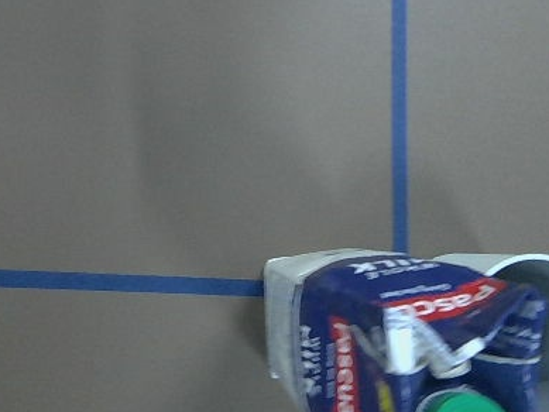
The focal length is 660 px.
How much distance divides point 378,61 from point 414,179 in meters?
0.079

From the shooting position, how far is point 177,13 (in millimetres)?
398

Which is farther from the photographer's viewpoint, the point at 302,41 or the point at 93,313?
the point at 302,41

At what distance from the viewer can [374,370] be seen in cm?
22.2

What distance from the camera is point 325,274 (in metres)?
0.271

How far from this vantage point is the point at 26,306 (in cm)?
37.9

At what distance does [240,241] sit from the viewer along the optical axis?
1.308ft

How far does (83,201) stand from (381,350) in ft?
0.760

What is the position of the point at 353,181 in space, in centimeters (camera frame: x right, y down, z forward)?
(5.0, -1.6, 41.1)

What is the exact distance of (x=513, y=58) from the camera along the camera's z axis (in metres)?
0.430

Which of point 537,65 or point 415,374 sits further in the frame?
point 537,65

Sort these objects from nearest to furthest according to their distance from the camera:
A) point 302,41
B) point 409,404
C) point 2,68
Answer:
point 409,404, point 2,68, point 302,41

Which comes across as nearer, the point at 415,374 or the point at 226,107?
the point at 415,374

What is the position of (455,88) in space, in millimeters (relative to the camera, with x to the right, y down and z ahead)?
(117, -77, 423)

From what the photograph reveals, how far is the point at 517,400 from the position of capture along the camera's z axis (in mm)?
213

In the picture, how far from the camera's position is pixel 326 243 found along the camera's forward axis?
1.334 feet

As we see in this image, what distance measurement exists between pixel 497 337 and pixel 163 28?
10.76 inches

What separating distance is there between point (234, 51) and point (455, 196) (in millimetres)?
167

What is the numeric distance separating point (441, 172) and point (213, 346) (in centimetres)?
17.8

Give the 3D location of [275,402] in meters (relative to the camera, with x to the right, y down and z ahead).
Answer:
(0.001, 0.117, 0.398)

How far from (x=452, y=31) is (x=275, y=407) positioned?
26.2cm

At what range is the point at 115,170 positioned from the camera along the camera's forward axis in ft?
1.277

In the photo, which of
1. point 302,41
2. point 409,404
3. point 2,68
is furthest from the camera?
point 302,41
